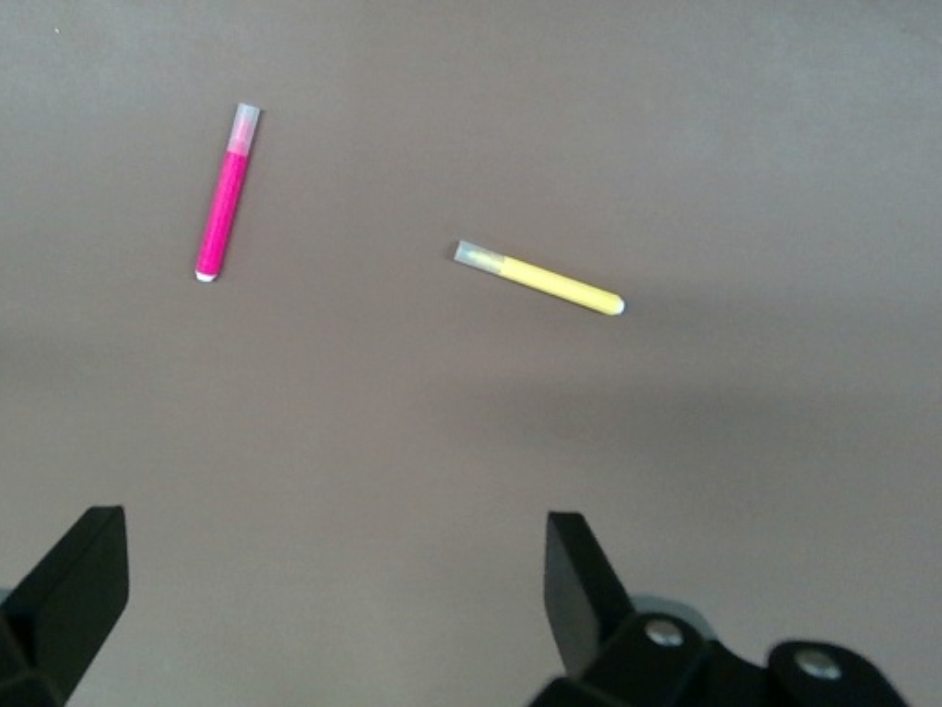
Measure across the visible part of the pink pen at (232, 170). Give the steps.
Actual size ≈ 13.3 cm
Endpoints: (204, 281), (250, 105)
Size in the image = √((250 - 204)² + (281 - 105)²) = 182 px
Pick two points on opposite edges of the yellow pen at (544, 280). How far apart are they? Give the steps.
Actual size ≈ 13.4 cm
Endpoints: (456, 249), (624, 309)
Size in the image = √((624 - 456)² + (309 - 249)²) = 178 px
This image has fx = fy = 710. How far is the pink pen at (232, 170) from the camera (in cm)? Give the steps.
Distance from the camera = focal length · actual size / size in the image = 710 · 13.3 / 182 = 51.9 cm
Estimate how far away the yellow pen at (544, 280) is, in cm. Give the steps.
Distance from the camera = focal length · actual size / size in the image = 710 · 13.4 / 178 = 53.4 cm
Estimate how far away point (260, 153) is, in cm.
52.0
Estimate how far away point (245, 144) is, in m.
0.51
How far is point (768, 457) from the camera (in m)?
0.56
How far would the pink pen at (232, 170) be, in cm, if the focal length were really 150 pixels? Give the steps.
Distance from the camera = focal length · actual size / size in the image = 150 · 13.3 / 182 = 11.0 cm
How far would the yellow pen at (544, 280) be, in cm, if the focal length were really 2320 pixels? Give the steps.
Distance from the camera = focal length · actual size / size in the image = 2320 · 13.4 / 178 = 174.7 cm
